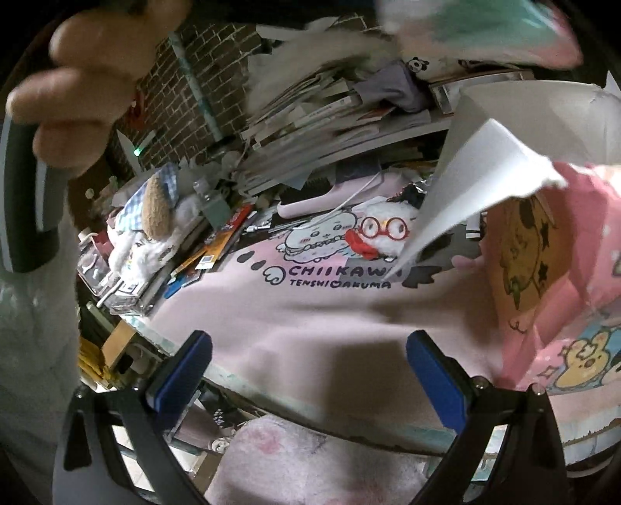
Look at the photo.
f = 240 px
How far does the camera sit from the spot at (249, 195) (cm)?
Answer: 45.6 centimeters
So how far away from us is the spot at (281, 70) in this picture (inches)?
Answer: 15.4 inches
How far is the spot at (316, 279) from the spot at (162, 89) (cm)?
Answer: 114.1 centimeters
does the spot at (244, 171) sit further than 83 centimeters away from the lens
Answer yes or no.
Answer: no
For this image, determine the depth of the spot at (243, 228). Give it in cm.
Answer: 40.1 centimeters
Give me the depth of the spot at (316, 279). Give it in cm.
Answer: 24.1 centimeters
